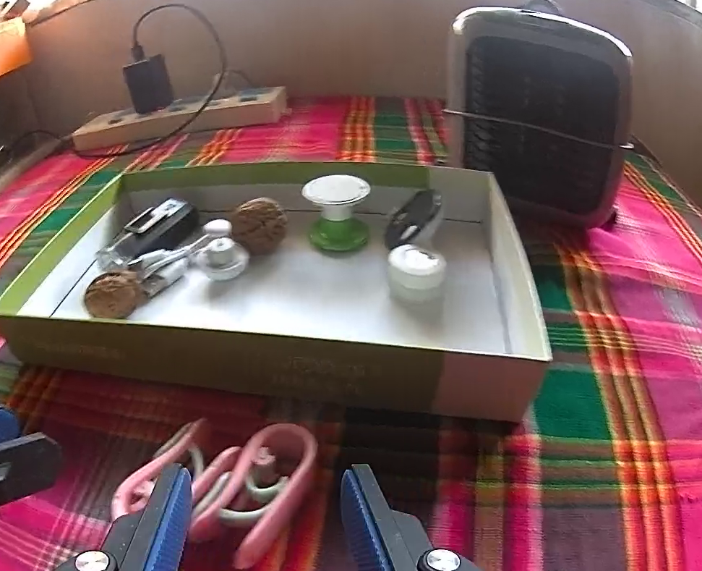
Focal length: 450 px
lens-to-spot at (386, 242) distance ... 9.3 inches
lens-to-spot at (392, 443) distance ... 6.0 inches
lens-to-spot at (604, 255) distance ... 9.8 inches
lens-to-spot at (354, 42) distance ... 19.2 inches
